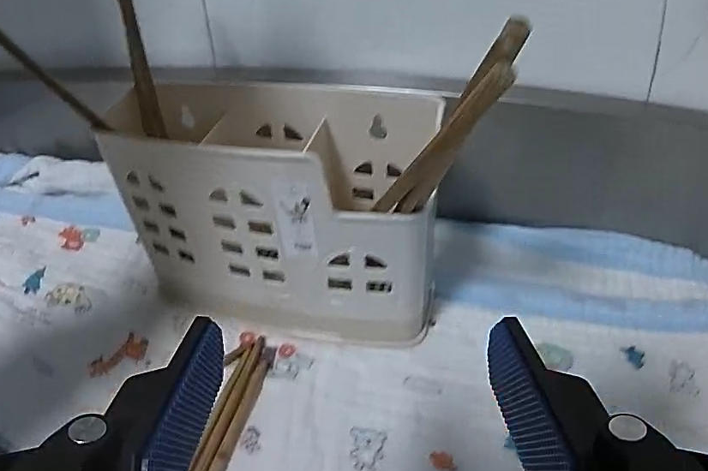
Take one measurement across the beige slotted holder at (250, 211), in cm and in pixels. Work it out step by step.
Actual size ≈ 15.0 cm
Opposite edges: (256, 323), (272, 84)
Size in pixels = √((272 - 256)² + (323 - 84)²) = 240 px
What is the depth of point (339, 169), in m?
0.315
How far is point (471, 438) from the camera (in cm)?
26.4
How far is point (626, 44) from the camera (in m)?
0.311
